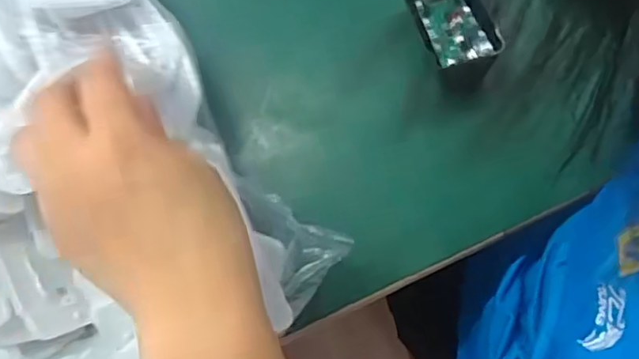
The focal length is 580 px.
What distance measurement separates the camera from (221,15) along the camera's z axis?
1.336ft

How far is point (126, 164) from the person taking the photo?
0.238 m

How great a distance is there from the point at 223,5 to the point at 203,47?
0.111 ft

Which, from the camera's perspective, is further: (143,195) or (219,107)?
(219,107)

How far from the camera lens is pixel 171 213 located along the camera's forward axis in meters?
0.240

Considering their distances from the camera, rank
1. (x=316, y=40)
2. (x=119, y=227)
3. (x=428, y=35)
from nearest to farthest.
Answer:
(x=119, y=227) < (x=428, y=35) < (x=316, y=40)

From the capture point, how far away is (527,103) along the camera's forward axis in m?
0.358

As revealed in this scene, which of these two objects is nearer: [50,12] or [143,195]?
[143,195]

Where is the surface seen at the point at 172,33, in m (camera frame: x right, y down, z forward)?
(-0.080, -0.082, 0.344)

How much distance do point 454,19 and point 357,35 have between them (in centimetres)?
7.3

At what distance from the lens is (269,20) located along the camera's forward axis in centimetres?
40.1

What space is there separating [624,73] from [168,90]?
0.271 m

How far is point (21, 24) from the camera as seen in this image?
0.321 meters

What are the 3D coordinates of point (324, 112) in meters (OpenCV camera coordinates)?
(0.006, -0.044, 0.382)

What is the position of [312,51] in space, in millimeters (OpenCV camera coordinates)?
(-2, -86, 395)

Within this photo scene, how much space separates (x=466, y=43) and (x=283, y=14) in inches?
5.19

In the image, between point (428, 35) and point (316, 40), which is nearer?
point (428, 35)

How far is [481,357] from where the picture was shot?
1.376 ft

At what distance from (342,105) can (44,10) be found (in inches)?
6.70

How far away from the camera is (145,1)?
1.155 ft

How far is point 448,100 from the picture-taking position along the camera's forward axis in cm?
37.3

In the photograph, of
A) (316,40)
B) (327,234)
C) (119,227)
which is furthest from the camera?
(316,40)

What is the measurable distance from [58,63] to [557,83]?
0.281 metres
